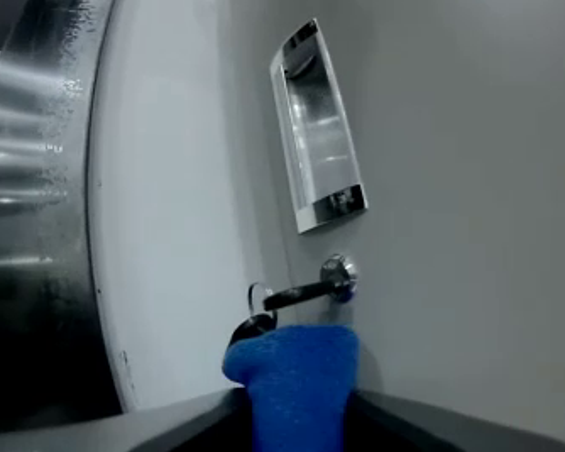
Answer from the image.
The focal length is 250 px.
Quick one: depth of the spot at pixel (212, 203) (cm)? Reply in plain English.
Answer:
The spot at pixel (212, 203) lies at roughly 18.8cm from the camera.
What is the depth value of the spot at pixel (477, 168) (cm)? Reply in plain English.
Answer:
The depth of the spot at pixel (477, 168) is 6.4cm.
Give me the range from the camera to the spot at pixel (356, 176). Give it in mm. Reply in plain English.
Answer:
Looking through the camera, the spot at pixel (356, 176) is about 103mm away.
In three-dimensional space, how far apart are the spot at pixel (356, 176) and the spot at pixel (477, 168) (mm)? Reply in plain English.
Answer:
The distance separating the spot at pixel (356, 176) and the spot at pixel (477, 168) is roughly 47mm.
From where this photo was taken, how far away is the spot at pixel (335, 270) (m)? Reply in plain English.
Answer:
In this image, the depth of the spot at pixel (335, 270) is roughly 0.108m.
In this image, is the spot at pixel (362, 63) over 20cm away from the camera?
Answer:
Nope.
